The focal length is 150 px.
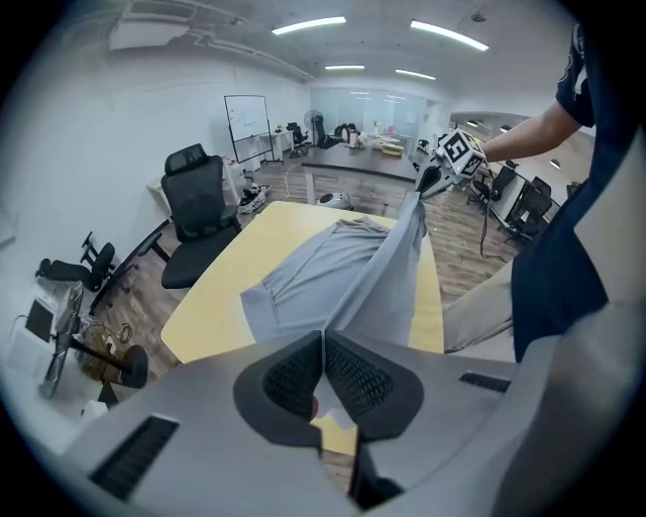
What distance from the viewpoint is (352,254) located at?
38.8 cm

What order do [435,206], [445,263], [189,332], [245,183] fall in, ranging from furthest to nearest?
[245,183], [435,206], [445,263], [189,332]

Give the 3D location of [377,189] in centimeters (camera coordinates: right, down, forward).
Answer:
(98.4, -115.9, 254.4)

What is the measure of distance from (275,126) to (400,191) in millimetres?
4176

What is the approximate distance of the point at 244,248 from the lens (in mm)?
435

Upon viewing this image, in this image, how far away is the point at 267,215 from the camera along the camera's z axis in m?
0.55

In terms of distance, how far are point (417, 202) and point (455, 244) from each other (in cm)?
187.4

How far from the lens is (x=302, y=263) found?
37.9cm

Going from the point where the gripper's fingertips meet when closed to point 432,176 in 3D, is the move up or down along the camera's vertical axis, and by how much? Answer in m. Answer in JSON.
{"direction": "up", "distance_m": 0.261}

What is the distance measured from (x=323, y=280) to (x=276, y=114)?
18.400 feet

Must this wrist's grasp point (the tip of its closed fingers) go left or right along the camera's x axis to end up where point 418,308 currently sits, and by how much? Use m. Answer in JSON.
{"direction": "right", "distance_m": 0.204}

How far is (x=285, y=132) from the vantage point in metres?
3.91

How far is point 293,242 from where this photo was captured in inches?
17.59

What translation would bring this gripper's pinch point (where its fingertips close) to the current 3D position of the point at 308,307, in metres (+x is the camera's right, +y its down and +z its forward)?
(-0.036, 0.056, 0.192)

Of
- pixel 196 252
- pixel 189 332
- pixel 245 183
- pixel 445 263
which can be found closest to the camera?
pixel 189 332

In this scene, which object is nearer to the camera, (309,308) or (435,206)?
(309,308)

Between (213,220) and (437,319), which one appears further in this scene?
(213,220)

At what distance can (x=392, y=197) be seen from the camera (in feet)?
7.70

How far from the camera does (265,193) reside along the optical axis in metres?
2.33

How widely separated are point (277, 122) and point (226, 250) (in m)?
5.38

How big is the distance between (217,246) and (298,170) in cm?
308.8

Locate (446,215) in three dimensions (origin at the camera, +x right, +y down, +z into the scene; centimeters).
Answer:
(199.2, -61.4, 202.2)

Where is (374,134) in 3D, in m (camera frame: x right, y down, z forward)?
(1.089, -2.454, 2.598)

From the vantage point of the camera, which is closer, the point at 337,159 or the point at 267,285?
the point at 267,285

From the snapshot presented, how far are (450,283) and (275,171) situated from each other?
3927 millimetres

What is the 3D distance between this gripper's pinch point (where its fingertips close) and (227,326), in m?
0.29

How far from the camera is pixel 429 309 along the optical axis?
0.950ft
